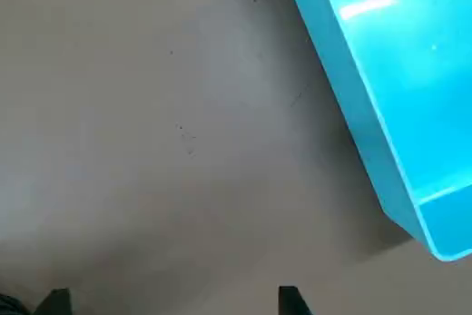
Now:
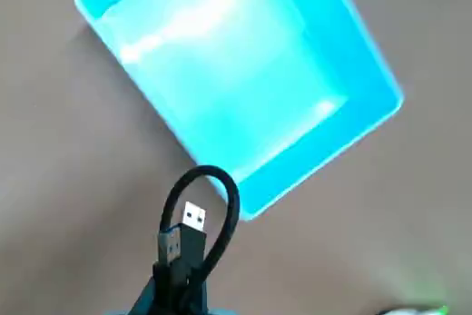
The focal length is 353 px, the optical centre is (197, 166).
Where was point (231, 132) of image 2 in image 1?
[412, 141]
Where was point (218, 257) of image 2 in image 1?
moved
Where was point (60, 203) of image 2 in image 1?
[171, 185]
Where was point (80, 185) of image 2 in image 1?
[201, 167]
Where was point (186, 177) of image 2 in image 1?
moved
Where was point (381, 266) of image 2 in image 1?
out of view
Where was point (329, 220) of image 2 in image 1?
out of view
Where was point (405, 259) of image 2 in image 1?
out of view
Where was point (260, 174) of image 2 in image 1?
[444, 205]
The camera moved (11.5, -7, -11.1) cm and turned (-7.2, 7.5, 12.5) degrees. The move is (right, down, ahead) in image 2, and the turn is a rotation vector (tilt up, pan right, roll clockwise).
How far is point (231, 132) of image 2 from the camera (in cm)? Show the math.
Match in image 1: (412, 141)
Lens distortion: small
Corrected for the turn = (412, 141) rotated by (7.2, -7.5, -12.5) degrees = (343, 60)
Disparity in x = 343 - 231 = 112 px
Pixels from centre = 343 - 197 = 146 px
Depth = (focal length · move right - pixels from centre · move ahead) / disparity = (353 · 11.5 - 146 · (-11.1)) / 112 = (4059.5 - (-1620.6)) / 112 = 5680.1 / 112 = 50.7 cm
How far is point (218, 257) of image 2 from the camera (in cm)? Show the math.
Match in image 1: it moved, so can't triangulate
Depth by eye ≈ 14.5 cm
